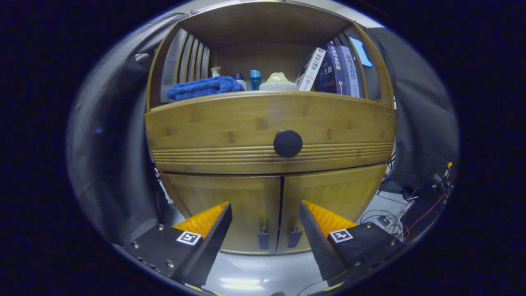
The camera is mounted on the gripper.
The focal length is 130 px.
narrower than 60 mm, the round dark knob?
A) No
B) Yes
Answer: B
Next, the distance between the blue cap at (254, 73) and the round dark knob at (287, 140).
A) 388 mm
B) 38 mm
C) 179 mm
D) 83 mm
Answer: A
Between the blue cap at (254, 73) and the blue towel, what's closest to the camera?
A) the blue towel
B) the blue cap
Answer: A
